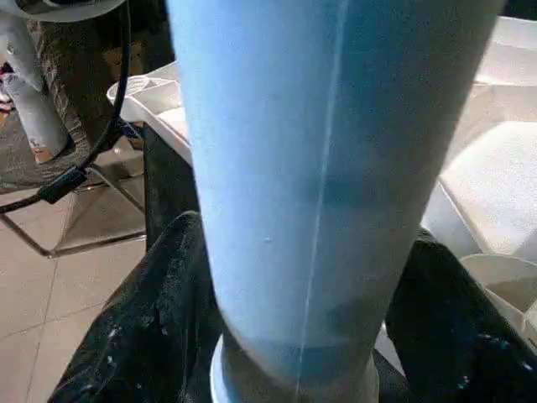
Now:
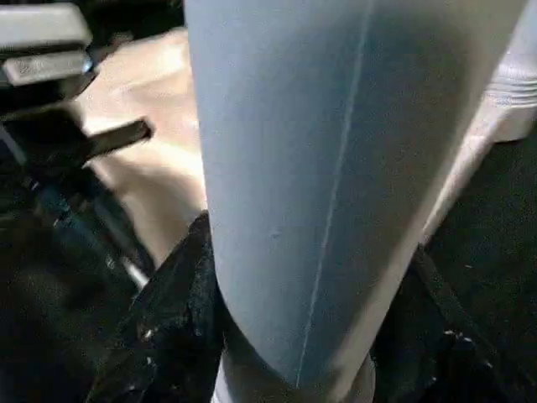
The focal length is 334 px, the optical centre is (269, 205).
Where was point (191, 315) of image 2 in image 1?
on the gripper
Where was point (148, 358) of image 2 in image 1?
on the gripper
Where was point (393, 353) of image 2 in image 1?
on the gripper
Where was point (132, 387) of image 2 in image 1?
on the gripper
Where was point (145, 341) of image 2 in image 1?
on the gripper
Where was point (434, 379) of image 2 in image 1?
on the gripper
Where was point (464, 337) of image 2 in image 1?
on the gripper
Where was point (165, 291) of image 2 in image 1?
on the gripper
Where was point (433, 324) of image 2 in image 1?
on the gripper
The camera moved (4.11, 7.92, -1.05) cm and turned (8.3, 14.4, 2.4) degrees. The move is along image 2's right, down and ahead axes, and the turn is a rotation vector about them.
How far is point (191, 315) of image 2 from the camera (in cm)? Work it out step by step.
Same point in image 1: it moves with the camera, so can't triangulate
Estimated depth ≈ 6.2 cm
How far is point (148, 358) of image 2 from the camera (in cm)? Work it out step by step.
Same point in image 1: it moves with the camera, so can't triangulate
Estimated depth ≈ 5.5 cm
